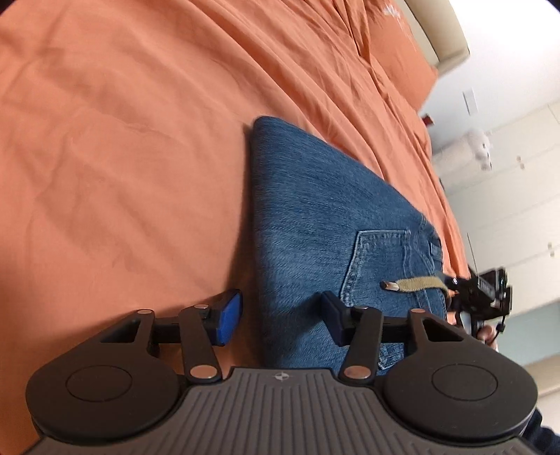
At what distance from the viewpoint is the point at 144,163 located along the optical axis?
0.362 feet

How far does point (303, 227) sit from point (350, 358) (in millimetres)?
99

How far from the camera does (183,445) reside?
35 millimetres

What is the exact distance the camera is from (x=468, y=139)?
4.635 ft

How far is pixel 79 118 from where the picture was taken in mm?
87

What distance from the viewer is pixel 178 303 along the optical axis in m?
0.105

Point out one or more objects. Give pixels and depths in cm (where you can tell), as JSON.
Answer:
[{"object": "orange bedsheet", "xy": [121, 140], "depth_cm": 10.4}, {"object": "tan drawstring", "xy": [414, 284]}, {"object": "orange pillow", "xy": [402, 41], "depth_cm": 74.2}]

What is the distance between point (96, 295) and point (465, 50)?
5.775ft

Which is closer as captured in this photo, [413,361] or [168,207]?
[413,361]

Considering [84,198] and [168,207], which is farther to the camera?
[168,207]

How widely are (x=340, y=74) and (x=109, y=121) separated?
0.446 meters

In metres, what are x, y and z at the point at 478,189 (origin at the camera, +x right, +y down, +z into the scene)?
(1.802, -0.404, 1.856)

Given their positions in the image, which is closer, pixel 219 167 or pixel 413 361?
pixel 413 361

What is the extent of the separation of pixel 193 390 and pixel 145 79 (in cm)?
15.6

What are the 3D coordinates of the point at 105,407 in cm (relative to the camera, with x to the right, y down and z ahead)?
(-4.0, 4.0, 3.9)

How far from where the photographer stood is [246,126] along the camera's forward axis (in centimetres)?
17.5

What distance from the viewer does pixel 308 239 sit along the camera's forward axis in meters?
0.155

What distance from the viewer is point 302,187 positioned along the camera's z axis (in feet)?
0.546
